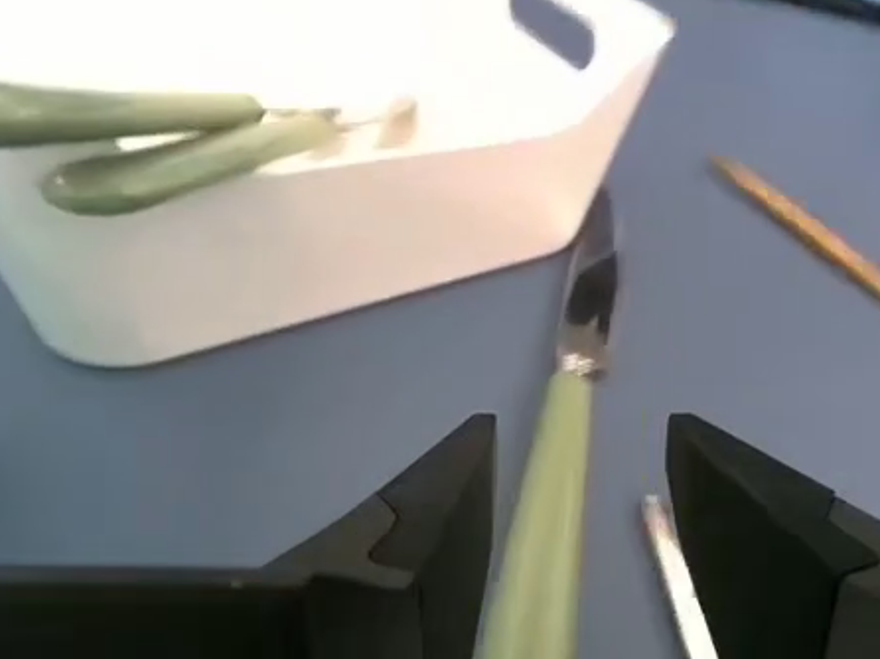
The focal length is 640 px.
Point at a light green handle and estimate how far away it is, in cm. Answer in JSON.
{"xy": [529, 624], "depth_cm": 13.4}
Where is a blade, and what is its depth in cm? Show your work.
Location: (596, 259)
Edge pixels: (569, 279), (616, 285)
Size in the image = sqrt((616 - 569)**2 + (285 - 279)**2) = 47 px
Real size ~ 1.7 cm
Distance = focal length * real size / size in the image = 640 * 1.7 / 47 = 23.1 cm
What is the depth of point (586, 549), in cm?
15.8
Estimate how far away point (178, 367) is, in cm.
17.1
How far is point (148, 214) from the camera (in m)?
0.135
